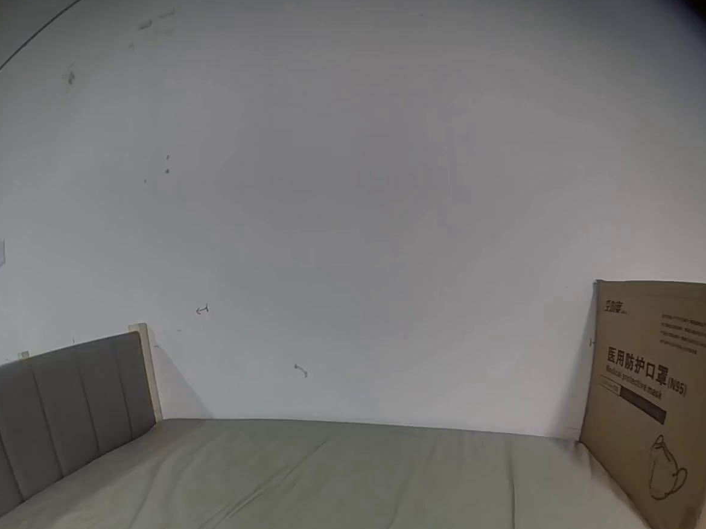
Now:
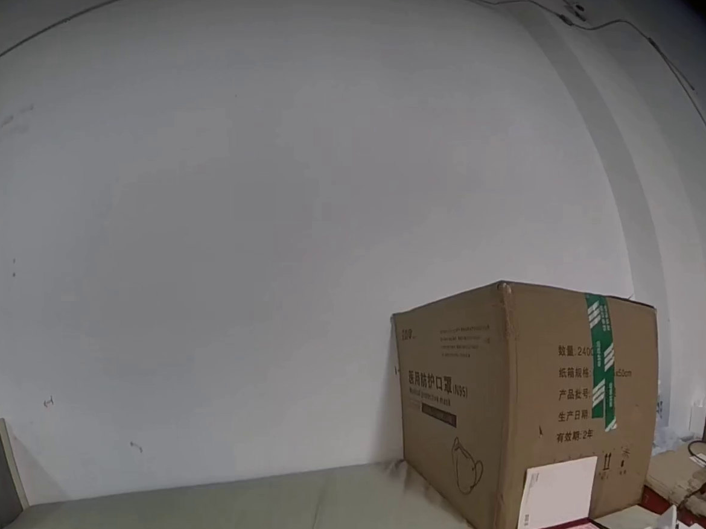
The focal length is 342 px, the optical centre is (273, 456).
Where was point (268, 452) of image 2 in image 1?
[447, 401]
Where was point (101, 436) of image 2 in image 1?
[260, 353]
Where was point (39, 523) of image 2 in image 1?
[178, 440]
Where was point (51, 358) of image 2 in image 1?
[210, 263]
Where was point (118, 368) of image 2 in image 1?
[291, 281]
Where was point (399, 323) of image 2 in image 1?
[604, 291]
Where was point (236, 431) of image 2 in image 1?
[418, 372]
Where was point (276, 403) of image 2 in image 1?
[466, 349]
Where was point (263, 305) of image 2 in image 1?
[466, 238]
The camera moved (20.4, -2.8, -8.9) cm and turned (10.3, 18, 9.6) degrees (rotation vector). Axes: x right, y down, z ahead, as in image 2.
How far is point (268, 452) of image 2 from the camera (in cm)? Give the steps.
Same point in image 1: (447, 401)
Lens distortion: too large to triangulate
Depth by eye ≈ 115.5 cm
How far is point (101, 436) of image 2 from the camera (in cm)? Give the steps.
Same point in image 1: (260, 353)
Lens distortion: too large to triangulate
Depth by eye ≈ 114.0 cm
